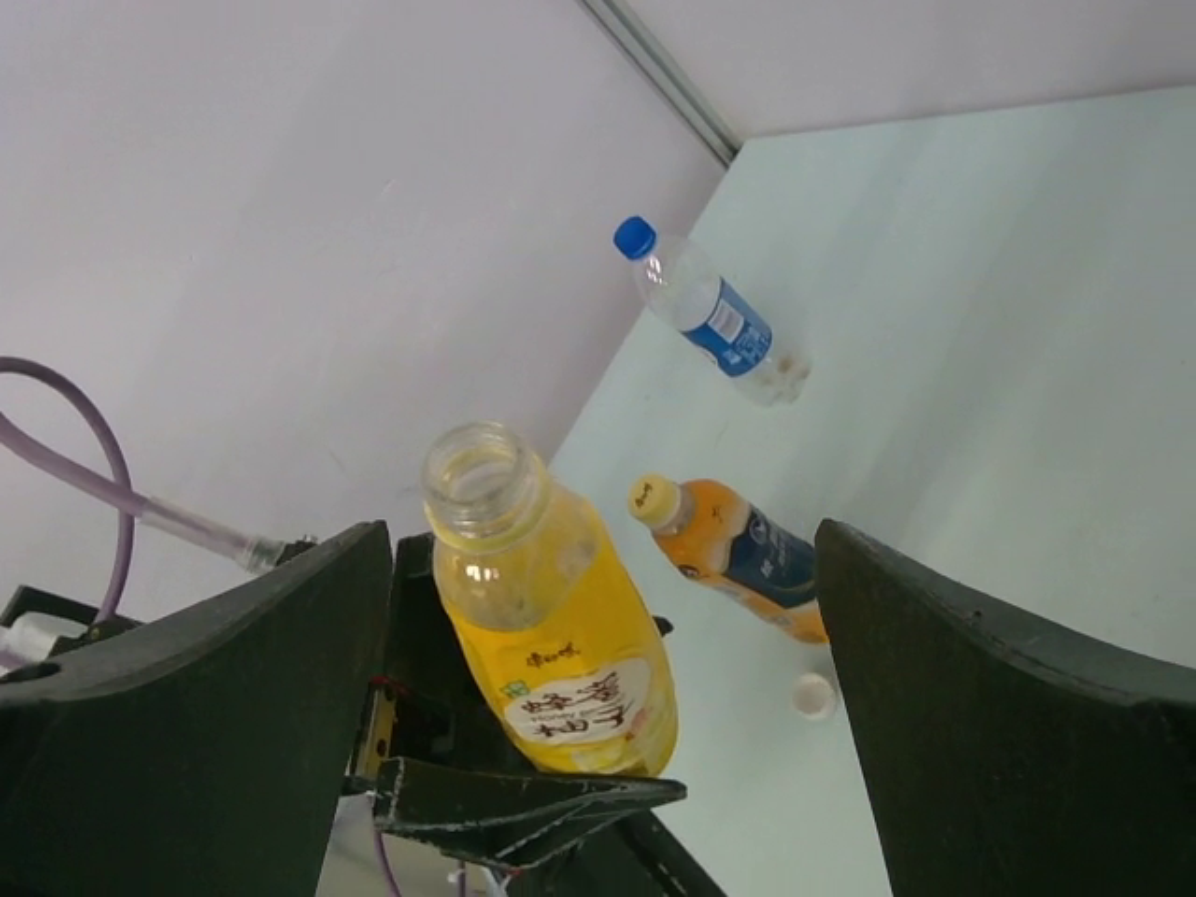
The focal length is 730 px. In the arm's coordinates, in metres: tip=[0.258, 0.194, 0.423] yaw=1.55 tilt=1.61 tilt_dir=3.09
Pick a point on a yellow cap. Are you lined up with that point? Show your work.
Yellow cap: pixel (654, 499)
Where the gripper would land if lowered vertically: (1129, 876)
Offset right in the picture: about -0.123 m
Offset up in the picture: about 0.180 m
Picture right, in the arm's axes = (cos(yaw), sin(yaw)) = (cos(1.55), sin(1.55)) = (0.021, 1.000)
Picture up, in the arm's axes = (-sin(yaw), cos(yaw)) = (-1.000, 0.021)
Move = offset right * picture right + offset up * picture up = -0.123 * (0.021, 1.000) + 0.180 * (-1.000, 0.021) = (-0.183, -0.119) m
Goal = tip + move = (0.258, 0.194) + (-0.183, -0.119) = (0.075, 0.075) m
Length of the move = sqrt((-0.183)^2 + (-0.119)^2) = 0.218 m
Lined up (within 0.02 m)? 0.218 >= 0.02, so no
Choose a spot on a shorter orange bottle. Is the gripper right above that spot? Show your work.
Shorter orange bottle: pixel (724, 546)
Where the gripper would land if lowered vertically: (1129, 876)
Offset right in the picture: about -0.115 m
Offset up in the picture: about 0.173 m
Picture right, in the arm's axes = (cos(yaw), sin(yaw)) = (cos(1.55), sin(1.55)) = (0.021, 1.000)
Picture up, in the arm's axes = (-sin(yaw), cos(yaw)) = (-1.000, 0.021)
Move = offset right * picture right + offset up * picture up = -0.115 * (0.021, 1.000) + 0.173 * (-1.000, 0.021) = (-0.175, -0.111) m
Goal = tip + move = (0.258, 0.194) + (-0.175, -0.111) = (0.083, 0.083) m
Length of the move = sqrt((-0.175)^2 + (-0.111)^2) = 0.207 m
Lined up (within 0.02 m)? 0.207 >= 0.02, so no
